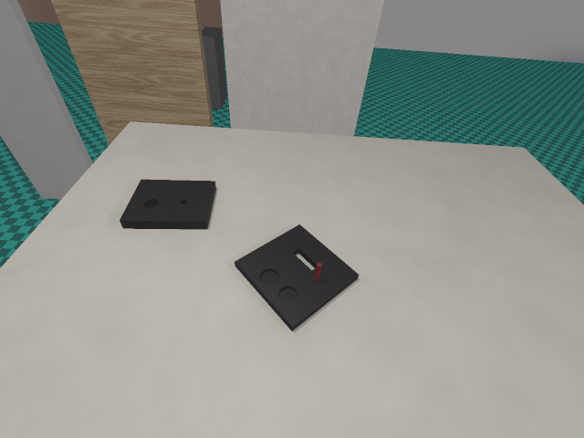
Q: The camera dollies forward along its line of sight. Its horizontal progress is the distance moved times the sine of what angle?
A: about 46 degrees
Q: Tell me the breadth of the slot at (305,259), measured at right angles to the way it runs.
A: about 1.0 centimeters
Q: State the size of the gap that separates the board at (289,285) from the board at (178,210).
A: about 7.1 centimeters
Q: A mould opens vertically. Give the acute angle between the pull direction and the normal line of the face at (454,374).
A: about 0 degrees
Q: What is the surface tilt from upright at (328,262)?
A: about 90 degrees
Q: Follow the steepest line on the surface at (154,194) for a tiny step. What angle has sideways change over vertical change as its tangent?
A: about 88 degrees
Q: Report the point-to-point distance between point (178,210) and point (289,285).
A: about 17.9 centimeters
